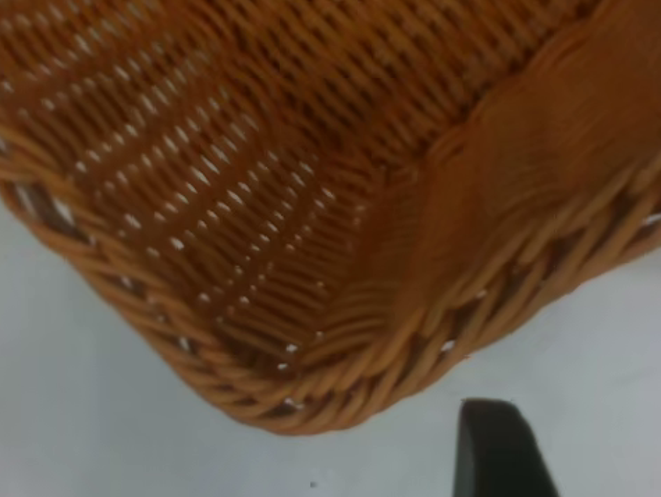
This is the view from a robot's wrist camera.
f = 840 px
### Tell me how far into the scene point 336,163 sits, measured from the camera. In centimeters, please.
26.4 centimeters.

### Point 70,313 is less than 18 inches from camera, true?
Yes

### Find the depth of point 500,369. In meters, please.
Looks like 0.280 meters.

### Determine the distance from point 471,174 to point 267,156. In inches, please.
Just about 2.6 inches.

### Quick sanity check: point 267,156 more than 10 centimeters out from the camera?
Yes

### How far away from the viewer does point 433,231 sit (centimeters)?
The depth is 20.9 centimeters.

